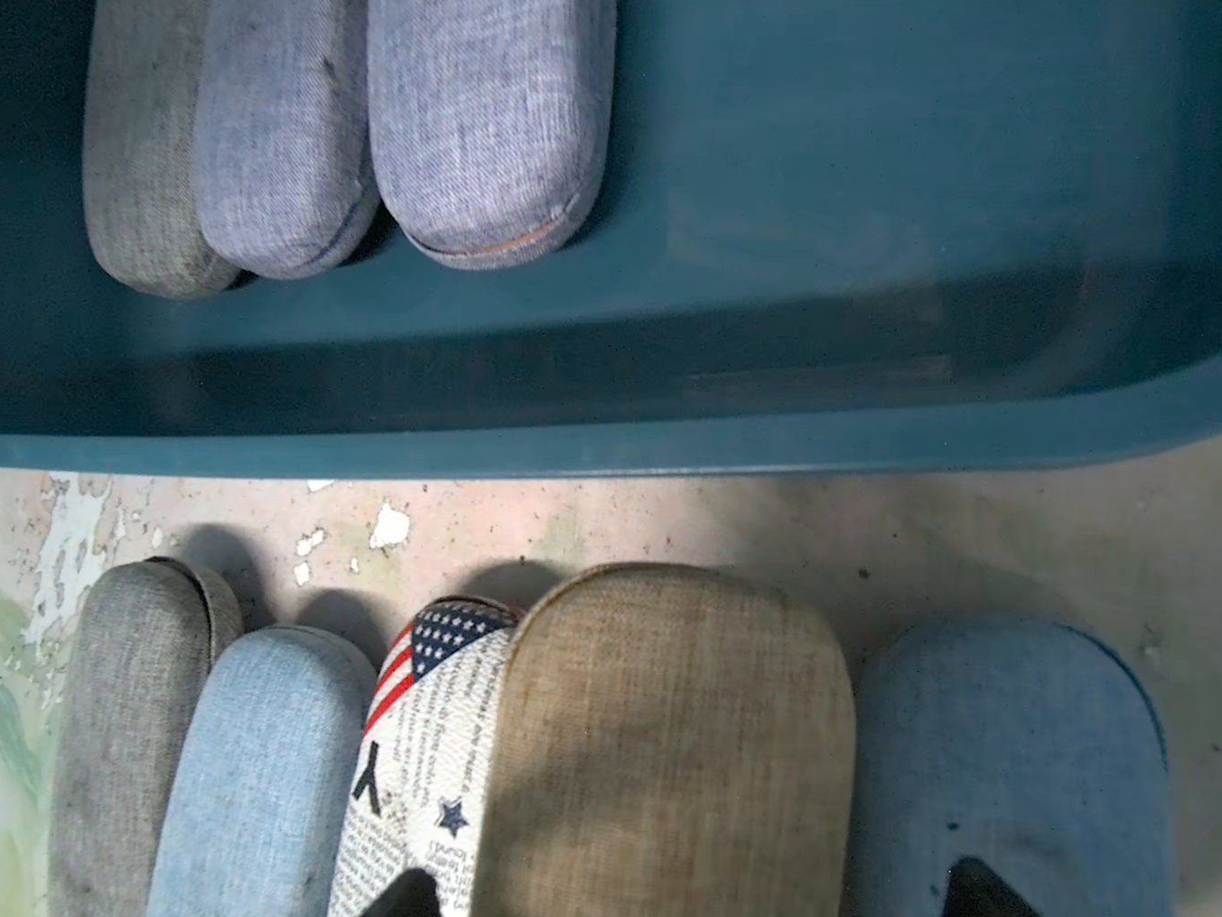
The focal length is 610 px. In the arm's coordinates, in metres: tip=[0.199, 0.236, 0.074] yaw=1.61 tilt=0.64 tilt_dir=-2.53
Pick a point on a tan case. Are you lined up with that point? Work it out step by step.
Tan case: at (676, 730)
Spot straight below the gripper: (677, 884)
Error right in the image ≈ 0.000 m
Error up in the image ≈ 0.022 m
Image right, in the arm's axes = (cos(yaw), sin(yaw)) = (cos(1.61), sin(1.61)) = (-0.039, 0.999)
Image up, in the arm's axes = (-sin(yaw), cos(yaw)) = (-0.999, -0.039)
Move = error right × image right + error up × image up = 0.000 × (-0.039, 0.999) + 0.022 × (-0.999, -0.039) = (-0.022, -0.001) m
New position = tip + move = (0.199, 0.236) + (-0.022, -0.001) = (0.177, 0.235) m
Distance to move = √((-0.022)² + (-0.001)²) = 0.022 m
Lined up (within 0.02 m)? 0.022 ≥ 0.02, so no
